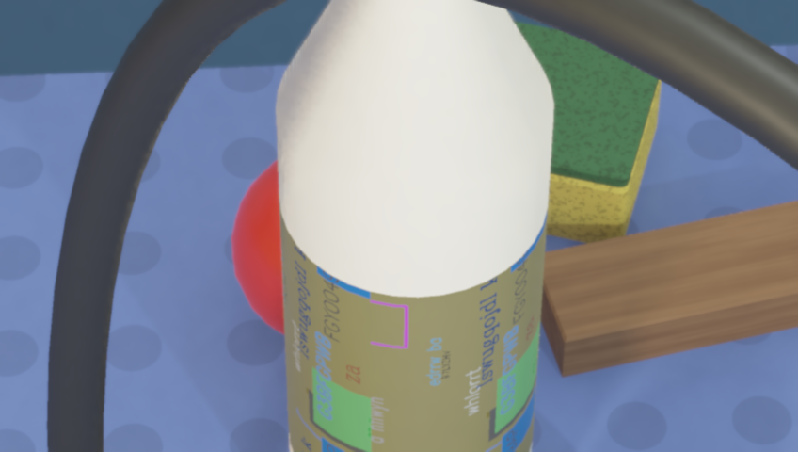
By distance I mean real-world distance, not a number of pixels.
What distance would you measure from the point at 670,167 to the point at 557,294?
0.290 ft

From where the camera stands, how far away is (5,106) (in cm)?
106.1

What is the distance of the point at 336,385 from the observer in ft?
2.807

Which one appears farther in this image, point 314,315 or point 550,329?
point 550,329

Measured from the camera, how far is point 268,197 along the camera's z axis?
3.144ft

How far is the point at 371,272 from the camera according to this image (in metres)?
0.808

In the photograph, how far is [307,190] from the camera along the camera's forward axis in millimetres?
800

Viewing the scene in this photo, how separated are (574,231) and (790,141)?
1.678ft

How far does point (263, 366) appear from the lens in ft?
3.236

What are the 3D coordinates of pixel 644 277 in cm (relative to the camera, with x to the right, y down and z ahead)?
(8.1, 1.7, 98.5)

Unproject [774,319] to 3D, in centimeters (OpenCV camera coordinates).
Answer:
(12.5, 3.1, 99.0)

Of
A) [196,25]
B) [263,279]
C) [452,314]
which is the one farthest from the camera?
[263,279]

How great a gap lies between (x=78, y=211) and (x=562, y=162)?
0.334 m

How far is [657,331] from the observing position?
97.7 cm

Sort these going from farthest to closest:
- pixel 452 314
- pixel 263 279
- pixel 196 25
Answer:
1. pixel 263 279
2. pixel 452 314
3. pixel 196 25

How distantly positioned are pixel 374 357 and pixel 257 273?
0.129 m

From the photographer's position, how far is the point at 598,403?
97.7 centimetres

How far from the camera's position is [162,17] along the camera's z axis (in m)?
0.612

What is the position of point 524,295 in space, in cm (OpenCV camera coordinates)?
(3.6, 2.0, 83.9)

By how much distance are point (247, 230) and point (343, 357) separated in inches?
5.00

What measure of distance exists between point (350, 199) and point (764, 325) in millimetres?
247
